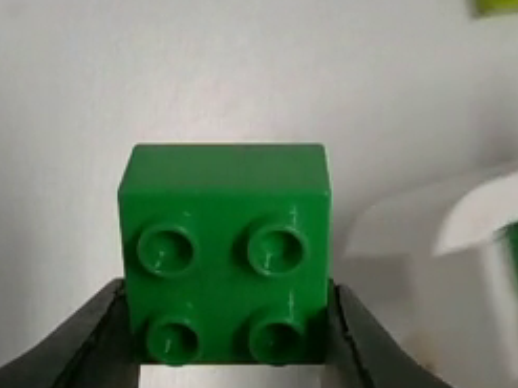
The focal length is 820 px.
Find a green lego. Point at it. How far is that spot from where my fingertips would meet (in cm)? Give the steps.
Where the fingertips would meet: at (231, 301), depth: about 14.9 cm
Green lego: at (227, 223), depth: about 13.3 cm
Forward = object depth - fingertip depth = 13.3 - 14.9 = -1.6 cm
Right of the fingertips: about 0.0 cm
Down from the fingertips: about -1.4 cm
Straight-line distance = sqrt(forward^2 + right^2 + down^2) = sqrt((-1.6)^2 + 0.0^2 + (-1.4)^2) = 2.1 cm
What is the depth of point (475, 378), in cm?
25.4
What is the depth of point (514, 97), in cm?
41.4
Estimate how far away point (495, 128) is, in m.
0.41
